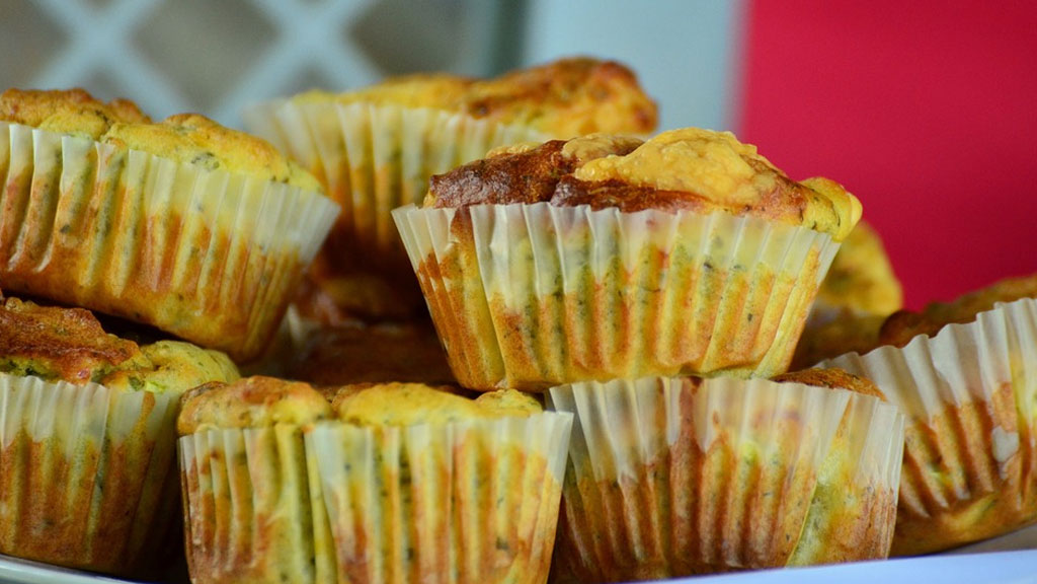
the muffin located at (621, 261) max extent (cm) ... 6.4
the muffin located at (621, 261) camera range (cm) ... 23.6
